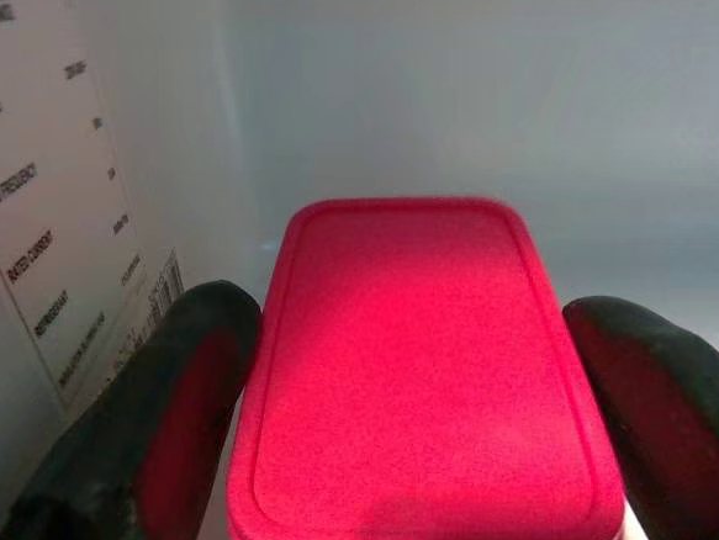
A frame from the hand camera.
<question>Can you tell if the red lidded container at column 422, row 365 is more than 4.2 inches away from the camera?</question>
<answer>no</answer>
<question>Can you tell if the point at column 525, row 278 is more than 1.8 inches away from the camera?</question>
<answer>yes</answer>
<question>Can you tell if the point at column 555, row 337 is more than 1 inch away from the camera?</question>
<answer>yes</answer>
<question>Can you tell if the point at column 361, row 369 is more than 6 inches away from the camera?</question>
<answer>no</answer>
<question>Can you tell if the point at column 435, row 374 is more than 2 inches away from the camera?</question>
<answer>yes</answer>
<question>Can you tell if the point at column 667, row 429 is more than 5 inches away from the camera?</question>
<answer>no</answer>
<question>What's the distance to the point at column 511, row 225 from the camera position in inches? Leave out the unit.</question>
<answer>4.2</answer>
